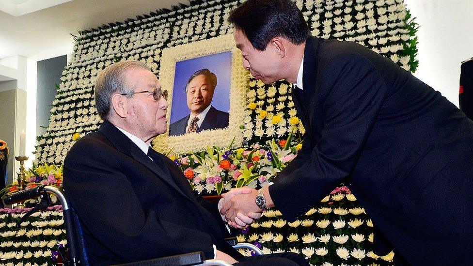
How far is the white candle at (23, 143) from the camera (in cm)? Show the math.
Edges: (23, 131), (22, 156)
Physical size ~ 32.0 cm
Apparent size = sqrt((23 - 22)**2 + (156 - 131)**2) = 25 px
Focal length ~ 440 px
Distance from the camera = focal length * physical size / apparent size = 440 * 32.0 / 25 = 563.2 cm
